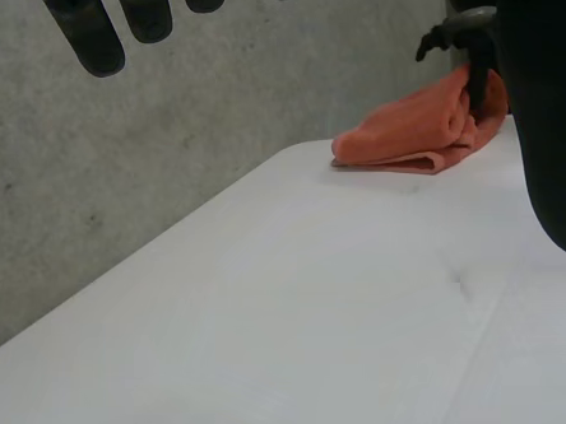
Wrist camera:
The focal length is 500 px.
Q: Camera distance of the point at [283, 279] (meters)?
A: 0.518
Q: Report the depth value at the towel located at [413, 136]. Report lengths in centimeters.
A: 63.0
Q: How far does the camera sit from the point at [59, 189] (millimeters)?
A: 679
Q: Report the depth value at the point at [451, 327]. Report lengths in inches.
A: 14.6
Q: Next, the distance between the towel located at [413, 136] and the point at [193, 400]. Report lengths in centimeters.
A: 41.1
